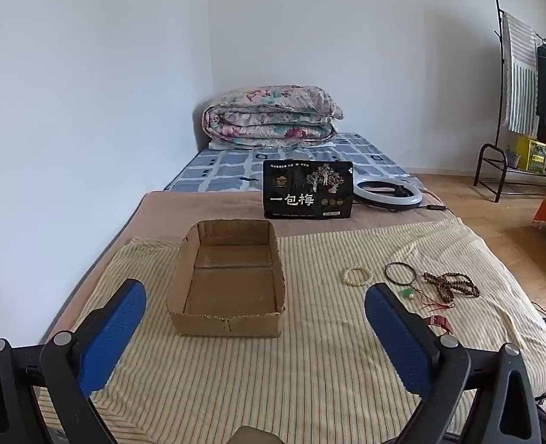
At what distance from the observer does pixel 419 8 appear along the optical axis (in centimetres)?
127.6

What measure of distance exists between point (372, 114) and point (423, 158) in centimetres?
59.3

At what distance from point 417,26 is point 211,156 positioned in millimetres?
1789

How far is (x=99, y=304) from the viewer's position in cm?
40.8

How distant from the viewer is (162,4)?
0.723 metres

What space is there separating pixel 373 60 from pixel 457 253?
1.591 meters

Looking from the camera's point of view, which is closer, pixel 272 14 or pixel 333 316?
pixel 333 316

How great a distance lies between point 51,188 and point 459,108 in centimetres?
250.3

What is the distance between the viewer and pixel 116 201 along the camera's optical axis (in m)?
0.621

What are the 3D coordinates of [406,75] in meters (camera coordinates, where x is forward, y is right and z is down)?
(1.570, 1.011, -1.054)

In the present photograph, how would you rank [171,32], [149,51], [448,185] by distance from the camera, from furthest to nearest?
1. [448,185]
2. [171,32]
3. [149,51]

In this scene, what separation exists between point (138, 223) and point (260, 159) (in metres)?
0.679

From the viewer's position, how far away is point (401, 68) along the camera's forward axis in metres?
1.547

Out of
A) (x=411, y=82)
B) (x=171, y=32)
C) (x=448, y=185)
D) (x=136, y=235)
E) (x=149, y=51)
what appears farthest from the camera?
(x=448, y=185)

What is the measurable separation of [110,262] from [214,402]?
1.290ft

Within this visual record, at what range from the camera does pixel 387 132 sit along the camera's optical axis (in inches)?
70.81

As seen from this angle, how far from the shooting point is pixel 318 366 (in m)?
0.332

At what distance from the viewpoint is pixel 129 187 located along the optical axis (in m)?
0.690

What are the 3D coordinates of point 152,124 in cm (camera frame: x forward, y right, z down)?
(81.0, -41.4, -33.6)

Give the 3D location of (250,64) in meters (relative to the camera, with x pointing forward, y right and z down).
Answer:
(1.564, -0.137, -1.050)

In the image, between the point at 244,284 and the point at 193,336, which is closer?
the point at 193,336

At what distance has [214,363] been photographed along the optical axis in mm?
334

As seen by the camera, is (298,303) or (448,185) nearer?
(298,303)
